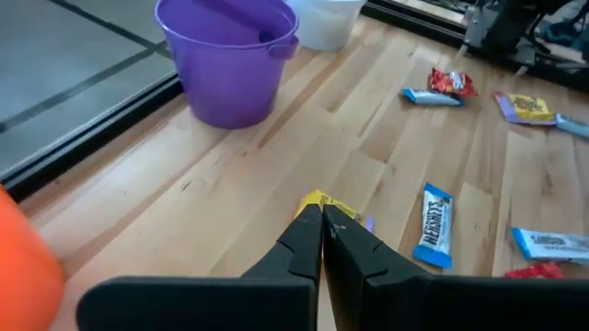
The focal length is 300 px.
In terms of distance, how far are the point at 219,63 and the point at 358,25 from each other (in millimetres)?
410

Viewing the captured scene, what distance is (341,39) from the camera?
0.50m

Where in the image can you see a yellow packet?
[320, 202]

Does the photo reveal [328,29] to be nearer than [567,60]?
Yes

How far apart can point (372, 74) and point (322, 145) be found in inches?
7.51

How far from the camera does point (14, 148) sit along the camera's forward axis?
1.32m

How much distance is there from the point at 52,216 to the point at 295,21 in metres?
0.30

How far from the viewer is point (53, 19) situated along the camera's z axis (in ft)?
6.68

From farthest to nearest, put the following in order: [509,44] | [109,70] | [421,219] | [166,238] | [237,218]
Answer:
[109,70]
[509,44]
[421,219]
[237,218]
[166,238]

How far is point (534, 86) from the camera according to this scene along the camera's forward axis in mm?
516

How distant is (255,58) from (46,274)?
0.23 metres

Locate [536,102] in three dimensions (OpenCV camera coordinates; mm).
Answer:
(381, -104, 468)

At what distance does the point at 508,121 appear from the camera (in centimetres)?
44.0

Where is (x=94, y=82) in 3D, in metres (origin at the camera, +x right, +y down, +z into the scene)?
(-1.142, -0.485, 1.667)

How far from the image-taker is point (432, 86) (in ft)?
1.51

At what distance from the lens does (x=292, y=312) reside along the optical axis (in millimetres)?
35

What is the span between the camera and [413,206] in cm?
32.0

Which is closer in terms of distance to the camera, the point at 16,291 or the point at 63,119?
the point at 16,291
